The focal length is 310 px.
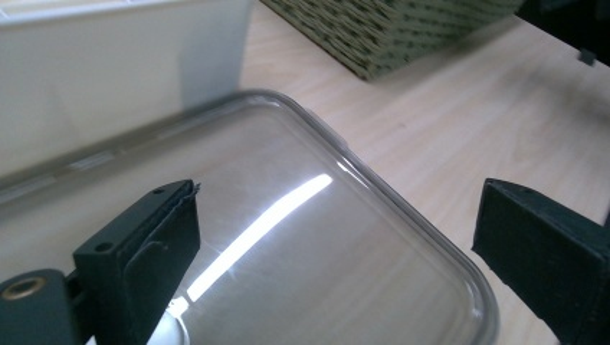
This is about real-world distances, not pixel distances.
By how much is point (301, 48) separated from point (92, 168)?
19.5 cm

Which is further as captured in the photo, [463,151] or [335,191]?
[463,151]

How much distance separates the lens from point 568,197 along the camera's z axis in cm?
23.8

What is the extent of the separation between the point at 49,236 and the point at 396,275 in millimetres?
167

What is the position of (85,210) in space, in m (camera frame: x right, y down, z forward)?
(-0.106, 0.018, 0.149)

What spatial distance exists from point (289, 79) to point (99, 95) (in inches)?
5.43

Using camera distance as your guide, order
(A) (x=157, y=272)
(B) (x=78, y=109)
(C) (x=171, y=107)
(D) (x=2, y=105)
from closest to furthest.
(A) (x=157, y=272) < (D) (x=2, y=105) < (B) (x=78, y=109) < (C) (x=171, y=107)

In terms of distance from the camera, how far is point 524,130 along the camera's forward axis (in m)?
0.28

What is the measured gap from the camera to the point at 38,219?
14.2cm

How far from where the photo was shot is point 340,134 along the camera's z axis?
8.80 inches

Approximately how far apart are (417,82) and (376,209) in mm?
158

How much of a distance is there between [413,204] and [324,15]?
0.591 feet

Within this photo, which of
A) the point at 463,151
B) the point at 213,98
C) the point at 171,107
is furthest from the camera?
the point at 463,151

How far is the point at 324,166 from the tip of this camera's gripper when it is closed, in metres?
0.09

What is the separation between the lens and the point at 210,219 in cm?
16.2

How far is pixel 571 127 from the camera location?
0.30 m

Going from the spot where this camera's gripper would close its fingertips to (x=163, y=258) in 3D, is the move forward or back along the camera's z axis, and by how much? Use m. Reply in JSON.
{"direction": "back", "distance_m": 0.040}

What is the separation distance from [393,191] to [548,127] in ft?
0.68

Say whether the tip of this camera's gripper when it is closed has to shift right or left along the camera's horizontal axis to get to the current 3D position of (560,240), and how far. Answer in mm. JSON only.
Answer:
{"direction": "right", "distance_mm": 37}

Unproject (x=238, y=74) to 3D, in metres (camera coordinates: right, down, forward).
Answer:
(-0.046, -0.067, 0.212)

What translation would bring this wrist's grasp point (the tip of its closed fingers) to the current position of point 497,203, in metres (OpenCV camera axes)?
(0.035, 0.000, -0.041)

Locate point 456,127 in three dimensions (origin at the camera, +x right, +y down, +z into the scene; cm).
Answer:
(12.7, -3.8, 26.1)

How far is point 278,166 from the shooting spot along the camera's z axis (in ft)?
0.63

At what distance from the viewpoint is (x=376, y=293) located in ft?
0.51

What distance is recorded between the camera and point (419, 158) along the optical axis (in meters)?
0.23

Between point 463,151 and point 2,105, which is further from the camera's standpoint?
point 463,151
